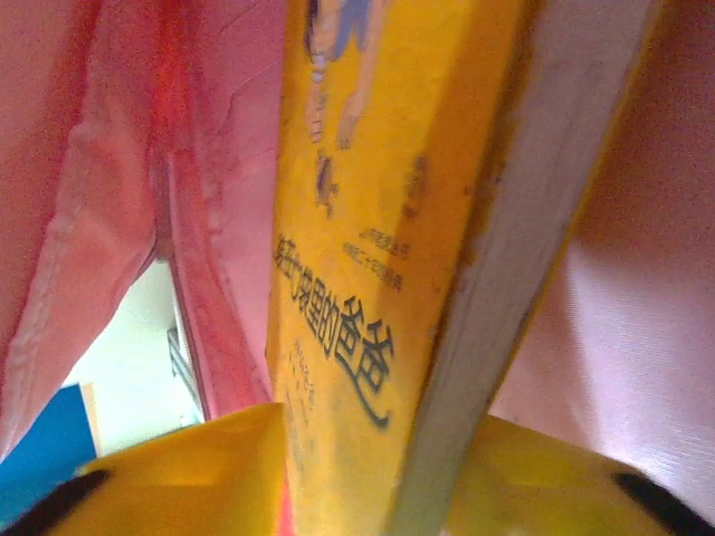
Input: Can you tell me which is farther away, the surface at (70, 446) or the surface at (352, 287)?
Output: the surface at (70, 446)
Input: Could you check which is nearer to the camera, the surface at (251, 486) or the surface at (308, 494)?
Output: the surface at (251, 486)
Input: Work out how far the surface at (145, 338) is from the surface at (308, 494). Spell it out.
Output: six hundred fourteen millimetres
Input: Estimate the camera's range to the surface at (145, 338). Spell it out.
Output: six hundred forty-four millimetres
